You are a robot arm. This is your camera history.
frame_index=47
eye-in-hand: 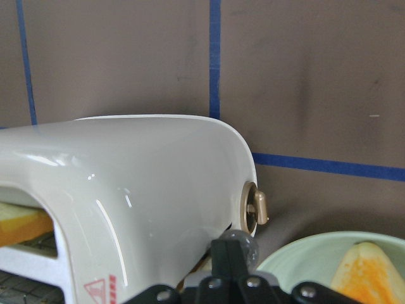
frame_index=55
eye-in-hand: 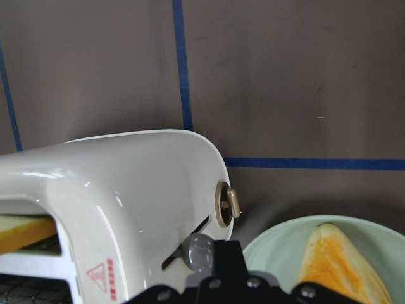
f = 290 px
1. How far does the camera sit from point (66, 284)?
Roughly 8.5 inches.
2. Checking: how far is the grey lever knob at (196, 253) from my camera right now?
Roughly 6.4 inches.
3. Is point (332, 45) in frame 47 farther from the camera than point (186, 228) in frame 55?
Yes.
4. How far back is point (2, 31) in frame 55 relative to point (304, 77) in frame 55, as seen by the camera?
Roughly 3.8 inches.
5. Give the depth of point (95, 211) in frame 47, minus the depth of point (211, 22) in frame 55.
-5.8 inches.
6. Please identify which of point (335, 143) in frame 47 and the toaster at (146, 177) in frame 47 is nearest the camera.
The toaster at (146, 177) in frame 47.
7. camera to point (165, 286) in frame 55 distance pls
Roughly 4.3 inches.
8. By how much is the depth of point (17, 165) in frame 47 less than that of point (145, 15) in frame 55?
5.9 inches.
